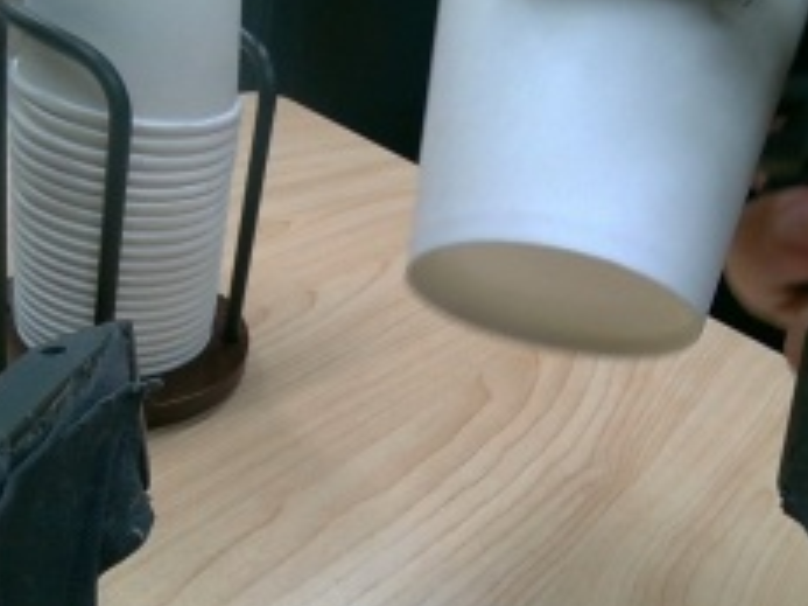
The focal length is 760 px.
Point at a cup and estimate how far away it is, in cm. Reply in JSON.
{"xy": [606, 75], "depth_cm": 11.4}
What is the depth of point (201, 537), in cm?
24.7
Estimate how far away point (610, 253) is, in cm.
11.4
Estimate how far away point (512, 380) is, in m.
0.37
